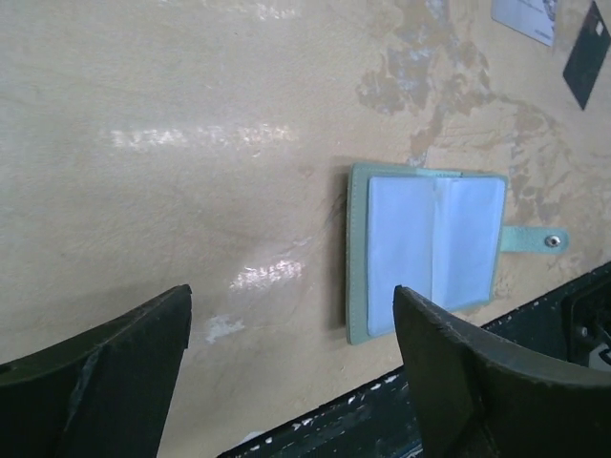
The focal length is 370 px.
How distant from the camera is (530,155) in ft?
1.031

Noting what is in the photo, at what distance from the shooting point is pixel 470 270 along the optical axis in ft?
0.892

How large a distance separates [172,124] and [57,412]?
0.128 m

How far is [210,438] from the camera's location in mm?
192

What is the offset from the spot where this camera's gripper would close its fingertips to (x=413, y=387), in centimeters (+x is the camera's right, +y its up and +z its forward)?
(4.1, -2.6, -2.9)

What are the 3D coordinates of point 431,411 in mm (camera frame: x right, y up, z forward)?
(34, -51, 104)

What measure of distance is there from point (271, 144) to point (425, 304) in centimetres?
11.5

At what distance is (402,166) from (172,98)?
137mm

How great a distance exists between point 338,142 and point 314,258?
0.220ft

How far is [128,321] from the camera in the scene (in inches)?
4.04

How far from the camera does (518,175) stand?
0.308 m

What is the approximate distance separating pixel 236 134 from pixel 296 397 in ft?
0.497

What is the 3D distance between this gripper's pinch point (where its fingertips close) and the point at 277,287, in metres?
0.056

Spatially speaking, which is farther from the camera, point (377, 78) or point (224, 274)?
point (377, 78)

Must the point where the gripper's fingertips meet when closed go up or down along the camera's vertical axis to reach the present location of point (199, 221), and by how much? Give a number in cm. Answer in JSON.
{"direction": "up", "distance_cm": 2.9}

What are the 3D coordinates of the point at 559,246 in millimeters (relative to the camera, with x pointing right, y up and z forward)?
(197, -12, 292)

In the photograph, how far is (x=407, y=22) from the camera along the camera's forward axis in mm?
228

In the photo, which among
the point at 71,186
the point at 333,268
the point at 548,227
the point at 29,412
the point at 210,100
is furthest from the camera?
the point at 548,227

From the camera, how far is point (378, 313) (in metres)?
0.221

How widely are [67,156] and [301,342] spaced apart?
147mm

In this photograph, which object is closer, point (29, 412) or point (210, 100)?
point (29, 412)

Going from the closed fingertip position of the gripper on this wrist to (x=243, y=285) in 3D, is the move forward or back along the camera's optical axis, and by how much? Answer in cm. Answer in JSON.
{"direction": "forward", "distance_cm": 4.4}

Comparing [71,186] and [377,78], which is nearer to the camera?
[71,186]

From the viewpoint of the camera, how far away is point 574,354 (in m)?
0.384

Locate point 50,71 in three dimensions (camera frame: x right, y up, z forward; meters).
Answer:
(-0.100, 0.062, 0.141)

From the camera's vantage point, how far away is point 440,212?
0.246 meters

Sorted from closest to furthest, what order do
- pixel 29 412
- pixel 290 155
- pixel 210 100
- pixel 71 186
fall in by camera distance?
pixel 29 412 < pixel 71 186 < pixel 210 100 < pixel 290 155
